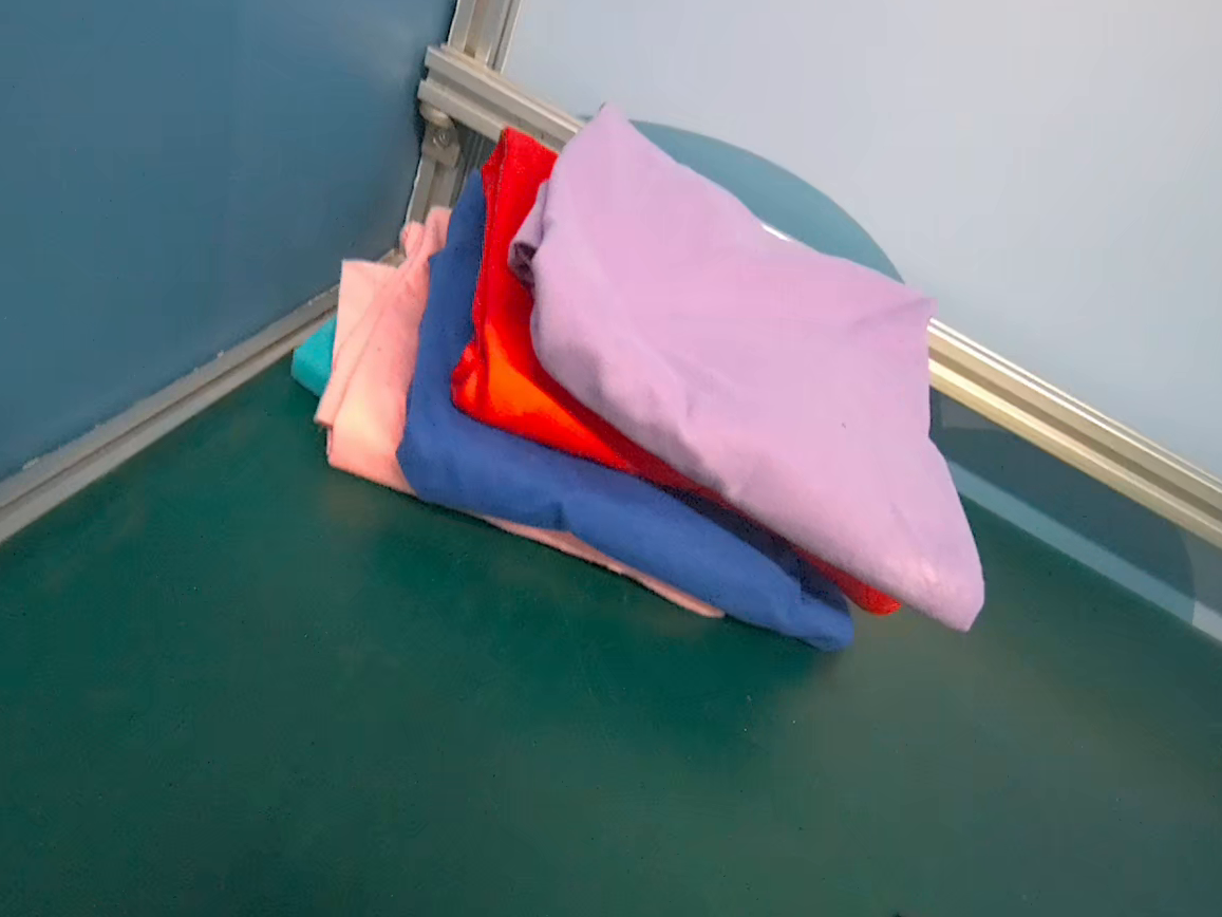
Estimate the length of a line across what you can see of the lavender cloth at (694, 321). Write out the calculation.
Physical size ≈ 20.0 cm
Endpoints: (527, 221), (948, 473)
Size in the image = √((948 - 527)² + (473 - 221)²) = 491 px
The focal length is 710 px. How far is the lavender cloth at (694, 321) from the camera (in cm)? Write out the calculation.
Distance = focal length · physical size / size in the image = 710 · 20.0 / 491 = 28.9 cm
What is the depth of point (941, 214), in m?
0.459
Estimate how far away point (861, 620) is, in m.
0.352
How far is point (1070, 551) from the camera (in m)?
0.522
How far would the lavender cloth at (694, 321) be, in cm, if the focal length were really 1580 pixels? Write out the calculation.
Distance = focal length · physical size / size in the image = 1580 · 20.0 / 491 = 64.4 cm
